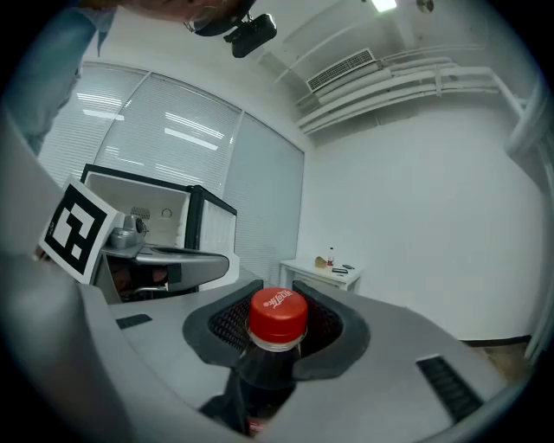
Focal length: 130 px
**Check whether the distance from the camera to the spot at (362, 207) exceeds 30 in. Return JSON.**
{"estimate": true}

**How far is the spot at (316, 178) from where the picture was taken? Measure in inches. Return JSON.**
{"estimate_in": 77.2}

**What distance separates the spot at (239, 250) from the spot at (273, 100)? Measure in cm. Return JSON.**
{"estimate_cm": 201.0}

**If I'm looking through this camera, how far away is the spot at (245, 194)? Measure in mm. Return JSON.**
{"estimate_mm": 1258}

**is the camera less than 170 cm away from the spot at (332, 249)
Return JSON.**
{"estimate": true}

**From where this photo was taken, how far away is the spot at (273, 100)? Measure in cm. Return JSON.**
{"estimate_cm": 149.0}

